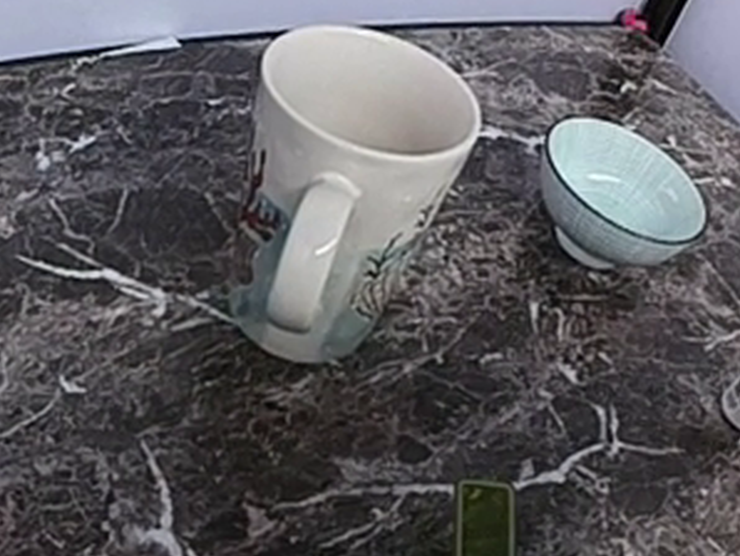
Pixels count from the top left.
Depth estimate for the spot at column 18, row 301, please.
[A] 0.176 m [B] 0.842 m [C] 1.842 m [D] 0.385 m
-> D
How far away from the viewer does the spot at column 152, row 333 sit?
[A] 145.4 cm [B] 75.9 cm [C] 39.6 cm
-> C
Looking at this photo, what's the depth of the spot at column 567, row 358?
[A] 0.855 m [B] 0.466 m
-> B
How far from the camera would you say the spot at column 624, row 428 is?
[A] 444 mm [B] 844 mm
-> A
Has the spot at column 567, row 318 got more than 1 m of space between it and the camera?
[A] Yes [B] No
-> B
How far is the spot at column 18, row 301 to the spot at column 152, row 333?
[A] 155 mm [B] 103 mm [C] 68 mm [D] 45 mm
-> C
